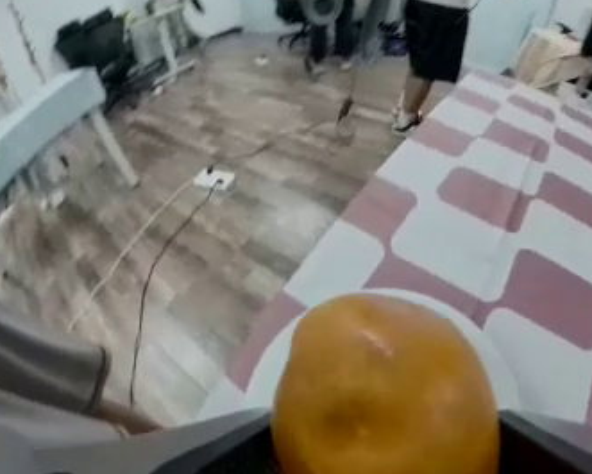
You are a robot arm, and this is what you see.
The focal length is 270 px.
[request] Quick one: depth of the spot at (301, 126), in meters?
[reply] Somewhere near 1.831 m.
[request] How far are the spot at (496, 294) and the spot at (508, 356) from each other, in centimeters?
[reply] Roughly 4.7 cm in a straight line.
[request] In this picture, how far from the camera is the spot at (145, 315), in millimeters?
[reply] Maybe 1111 mm.
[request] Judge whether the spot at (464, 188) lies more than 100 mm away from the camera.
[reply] Yes
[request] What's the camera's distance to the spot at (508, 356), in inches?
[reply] 4.8 in from the camera.
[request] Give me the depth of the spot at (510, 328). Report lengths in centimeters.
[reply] 13.3 cm.
